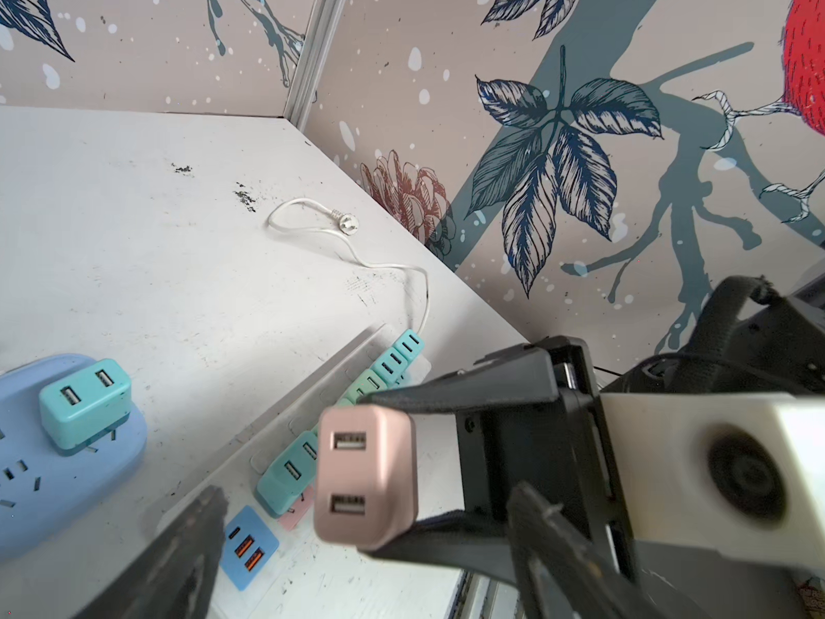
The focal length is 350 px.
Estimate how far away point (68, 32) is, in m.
0.454
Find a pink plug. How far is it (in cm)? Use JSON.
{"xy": [365, 477], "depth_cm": 11.2}
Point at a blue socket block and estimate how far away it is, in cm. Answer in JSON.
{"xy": [17, 455], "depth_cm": 20.9}
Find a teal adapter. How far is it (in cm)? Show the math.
Location: (84, 404)
Endpoints: (70, 374), (103, 433)
Size in the image = √((103 - 70)² + (433 - 374)²) = 68 px
Physical size ≈ 4.1 cm
Distance = focal length · physical size / size in the image = 350 · 4.1 / 68 = 21.1 cm
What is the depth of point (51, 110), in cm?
45.7
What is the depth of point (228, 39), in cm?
61.8
